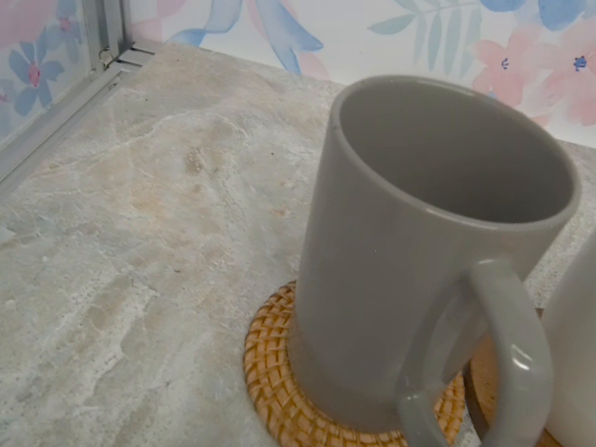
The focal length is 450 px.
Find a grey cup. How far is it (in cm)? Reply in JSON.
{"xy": [439, 257], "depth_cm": 11.5}
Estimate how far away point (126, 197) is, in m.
0.267
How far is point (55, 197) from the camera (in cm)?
25.7
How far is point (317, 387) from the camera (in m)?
0.183
